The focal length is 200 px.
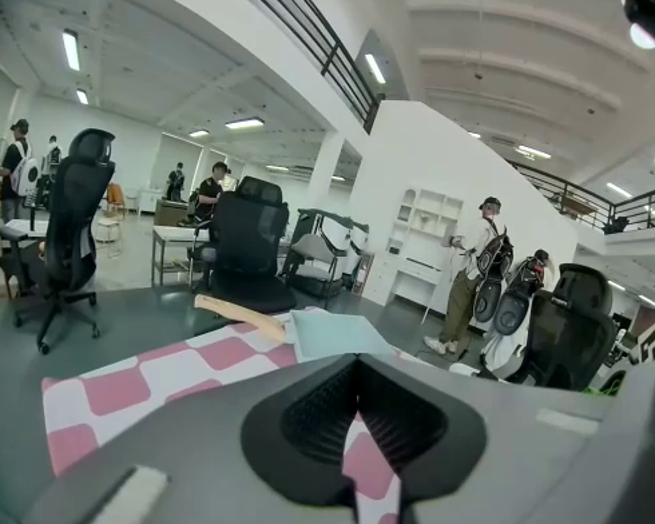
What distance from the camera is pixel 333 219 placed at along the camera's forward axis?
239.0cm

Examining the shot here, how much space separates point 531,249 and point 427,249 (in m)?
1.64

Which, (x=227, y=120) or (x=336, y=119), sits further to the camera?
(x=227, y=120)

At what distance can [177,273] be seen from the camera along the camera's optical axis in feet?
6.57

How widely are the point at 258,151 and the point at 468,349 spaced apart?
19.878 feet

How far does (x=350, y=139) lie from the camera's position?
9.981ft

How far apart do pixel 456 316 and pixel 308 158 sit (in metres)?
4.76

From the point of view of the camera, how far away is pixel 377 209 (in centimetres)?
327.3

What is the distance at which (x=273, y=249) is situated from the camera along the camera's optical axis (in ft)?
4.97

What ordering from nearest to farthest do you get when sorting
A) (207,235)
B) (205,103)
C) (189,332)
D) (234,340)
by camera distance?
(234,340) < (189,332) < (207,235) < (205,103)

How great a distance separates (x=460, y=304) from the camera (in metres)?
1.78

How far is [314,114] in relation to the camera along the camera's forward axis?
245.8 cm

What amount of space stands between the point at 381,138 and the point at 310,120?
4.341 ft

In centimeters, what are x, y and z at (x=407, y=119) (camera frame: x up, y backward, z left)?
(258.3, -296.5, -135.8)

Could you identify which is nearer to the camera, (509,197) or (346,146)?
(509,197)

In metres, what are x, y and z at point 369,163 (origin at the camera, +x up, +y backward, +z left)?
(1.806, -3.389, -0.734)

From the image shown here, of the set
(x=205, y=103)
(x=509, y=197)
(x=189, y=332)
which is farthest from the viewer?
(x=205, y=103)

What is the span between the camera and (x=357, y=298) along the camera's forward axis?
2835 mm

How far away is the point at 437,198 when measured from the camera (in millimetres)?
2723

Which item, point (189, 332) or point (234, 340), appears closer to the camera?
point (234, 340)

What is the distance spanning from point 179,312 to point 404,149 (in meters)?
3.76

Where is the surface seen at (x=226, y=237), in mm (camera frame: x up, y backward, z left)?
(166, -1334, 695)

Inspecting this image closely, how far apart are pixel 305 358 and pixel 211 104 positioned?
4660 millimetres
